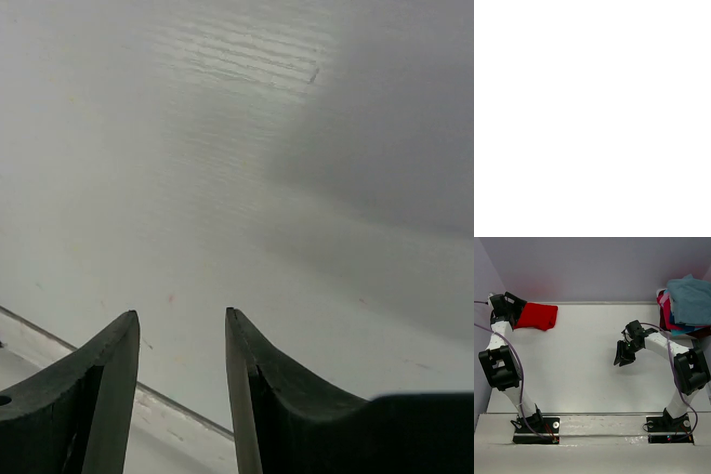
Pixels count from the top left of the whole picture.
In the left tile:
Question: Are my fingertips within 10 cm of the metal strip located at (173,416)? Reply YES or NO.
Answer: NO.

